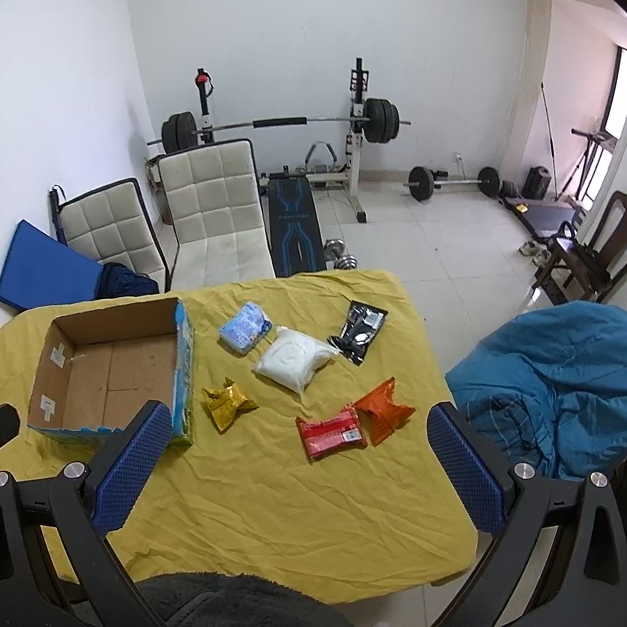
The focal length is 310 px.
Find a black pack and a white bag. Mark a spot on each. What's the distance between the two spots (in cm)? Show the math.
Black pack: pixel (361, 328), depth ~ 61.0 cm
White bag: pixel (293, 361), depth ~ 54.6 cm
Gap across the image ~ 14.6 cm
Depth gap = 61.0 - 54.6 = 6.4 cm
Straight-line distance = sqrt(gap across the image**2 + depth gap**2) = sqrt(14.6**2 + 6.4**2) = 15.9 cm
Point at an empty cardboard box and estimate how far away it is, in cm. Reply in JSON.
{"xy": [110, 371], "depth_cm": 57.9}
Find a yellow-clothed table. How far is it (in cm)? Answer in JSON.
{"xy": [281, 477], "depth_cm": 46.9}
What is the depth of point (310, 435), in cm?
49.2
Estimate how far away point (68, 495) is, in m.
0.058
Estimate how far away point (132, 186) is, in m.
0.946
